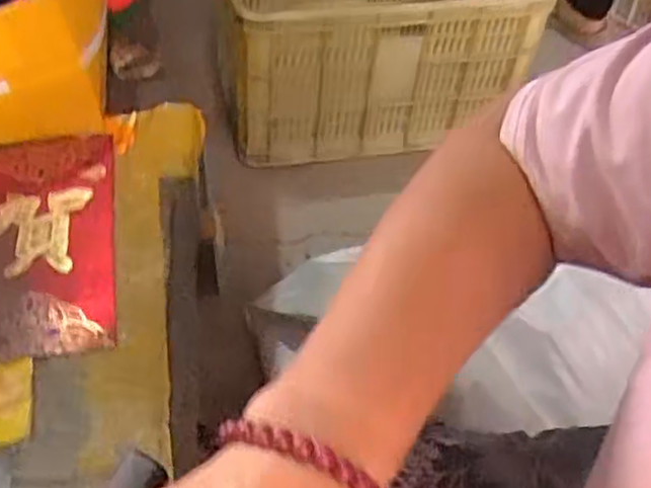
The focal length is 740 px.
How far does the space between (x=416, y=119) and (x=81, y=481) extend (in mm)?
1087

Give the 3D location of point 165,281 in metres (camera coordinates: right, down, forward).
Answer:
(-0.088, 0.021, 0.401)

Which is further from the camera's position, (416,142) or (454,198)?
(416,142)

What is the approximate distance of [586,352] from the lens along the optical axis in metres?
0.866

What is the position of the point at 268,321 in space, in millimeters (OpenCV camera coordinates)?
(-78, 106, 1010)

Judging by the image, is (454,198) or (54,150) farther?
(54,150)

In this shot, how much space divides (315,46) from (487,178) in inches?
34.35

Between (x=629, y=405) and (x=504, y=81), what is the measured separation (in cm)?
106.9

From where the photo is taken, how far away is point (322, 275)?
100.6 centimetres

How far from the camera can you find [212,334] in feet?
3.219

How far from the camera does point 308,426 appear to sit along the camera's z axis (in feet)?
0.860

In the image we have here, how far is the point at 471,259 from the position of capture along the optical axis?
324mm

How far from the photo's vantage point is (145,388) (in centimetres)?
35.6

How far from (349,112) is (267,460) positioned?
1086 millimetres

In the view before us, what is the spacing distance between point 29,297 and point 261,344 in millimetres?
630

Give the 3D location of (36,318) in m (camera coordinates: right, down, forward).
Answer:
(-0.152, 0.039, 0.383)

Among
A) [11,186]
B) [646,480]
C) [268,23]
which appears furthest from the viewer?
[268,23]

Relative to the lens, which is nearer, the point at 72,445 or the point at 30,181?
the point at 72,445

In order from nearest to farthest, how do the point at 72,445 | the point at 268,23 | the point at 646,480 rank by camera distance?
the point at 646,480, the point at 72,445, the point at 268,23

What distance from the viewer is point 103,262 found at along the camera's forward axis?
409 millimetres

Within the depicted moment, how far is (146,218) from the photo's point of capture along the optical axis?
1.417 ft

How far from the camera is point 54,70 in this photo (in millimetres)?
434

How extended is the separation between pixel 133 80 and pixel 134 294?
0.198 m
